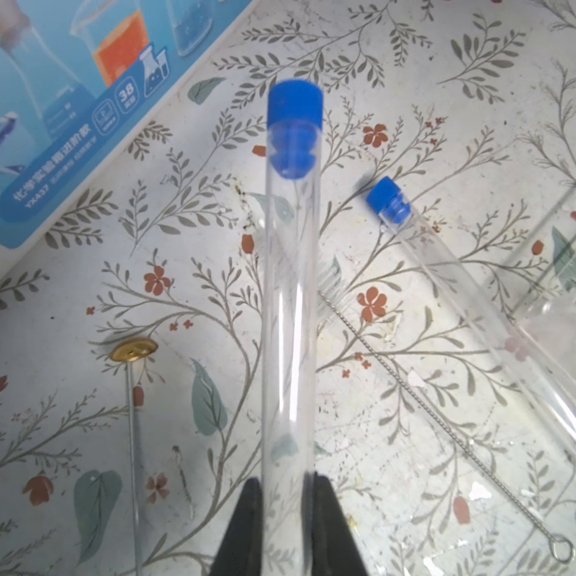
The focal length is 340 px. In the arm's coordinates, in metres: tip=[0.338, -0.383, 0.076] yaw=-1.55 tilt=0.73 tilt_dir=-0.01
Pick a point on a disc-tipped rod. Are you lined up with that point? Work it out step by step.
Disc-tipped rod: at (133, 445)
Going straight down, the gripper lands at: (282, 499)
Gap right in the image ~ -0.063 m
Gap up in the image ~ 0.007 m
Image right, in the arm's axes = (cos(yaw), sin(yaw)) = (cos(-1.55), sin(-1.55)) = (0.021, -1.000)
Image up, in the arm's axes = (-sin(yaw), cos(yaw)) = (1.000, 0.021)
Move = gap right * image right + gap up * image up = -0.063 * (0.021, -1.000) + 0.007 * (1.000, 0.021) = (0.006, 0.063) m
Goal = tip + move = (0.338, -0.383) + (0.006, 0.063) = (0.344, -0.320) m
Length of the move = sqrt(0.006**2 + 0.063**2) = 0.063 m
Lined up (within 0.02 m)? 0.063 >= 0.02, so no
